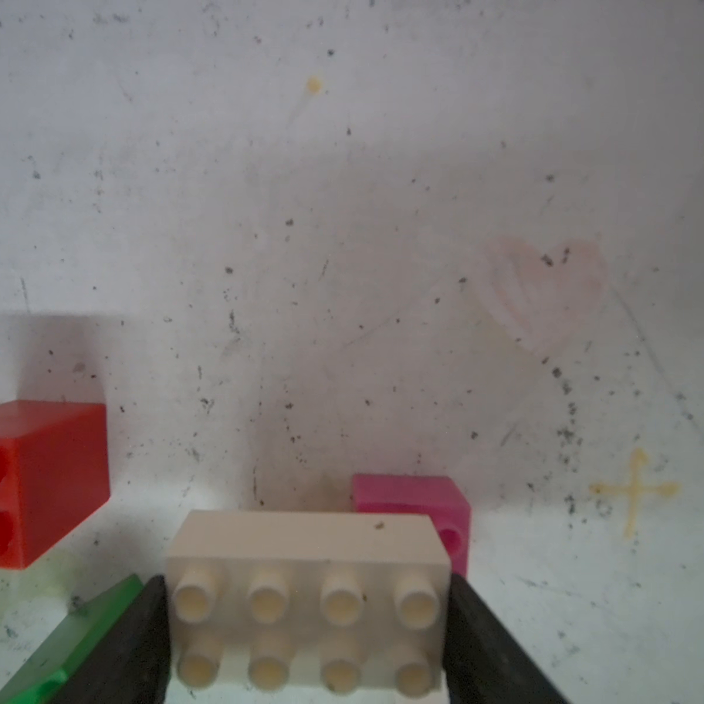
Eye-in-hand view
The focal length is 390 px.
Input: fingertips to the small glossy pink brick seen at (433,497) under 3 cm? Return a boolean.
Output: False
